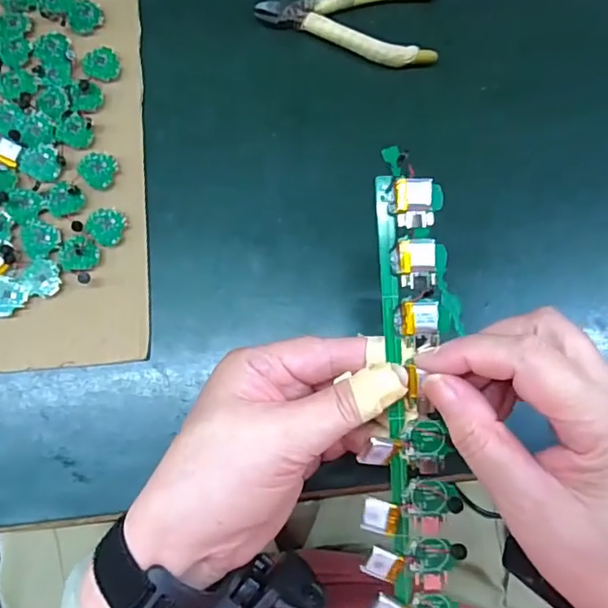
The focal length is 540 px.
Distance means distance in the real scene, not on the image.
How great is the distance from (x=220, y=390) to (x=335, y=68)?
25.5cm

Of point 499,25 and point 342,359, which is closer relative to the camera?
point 342,359

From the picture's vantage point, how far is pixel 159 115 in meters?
0.37

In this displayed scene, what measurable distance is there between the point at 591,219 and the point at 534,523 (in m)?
0.23

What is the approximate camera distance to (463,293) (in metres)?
0.35

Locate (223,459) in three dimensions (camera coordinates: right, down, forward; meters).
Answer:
(-0.033, 0.064, 0.223)

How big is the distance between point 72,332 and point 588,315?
12.97 inches

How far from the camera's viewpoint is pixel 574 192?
14.42 inches

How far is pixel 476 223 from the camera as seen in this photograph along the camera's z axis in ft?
1.20

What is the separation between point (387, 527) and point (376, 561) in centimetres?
1.7

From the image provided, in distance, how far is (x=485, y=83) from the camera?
1.262 ft

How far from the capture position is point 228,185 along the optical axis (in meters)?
0.37

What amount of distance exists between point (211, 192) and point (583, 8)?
0.30 m

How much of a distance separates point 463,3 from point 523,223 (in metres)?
0.17

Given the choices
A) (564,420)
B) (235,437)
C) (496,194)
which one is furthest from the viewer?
(496,194)

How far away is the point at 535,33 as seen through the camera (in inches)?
15.50

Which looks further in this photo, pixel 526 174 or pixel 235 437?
pixel 526 174

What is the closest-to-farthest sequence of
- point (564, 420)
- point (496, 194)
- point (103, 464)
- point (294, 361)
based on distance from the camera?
1. point (564, 420)
2. point (294, 361)
3. point (103, 464)
4. point (496, 194)

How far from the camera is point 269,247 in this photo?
35.8 cm

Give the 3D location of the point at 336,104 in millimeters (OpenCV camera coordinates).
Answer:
(22, -139, 378)

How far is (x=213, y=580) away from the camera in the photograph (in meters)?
0.24

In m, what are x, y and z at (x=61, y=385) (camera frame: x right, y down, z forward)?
(-0.151, 0.051, 0.336)
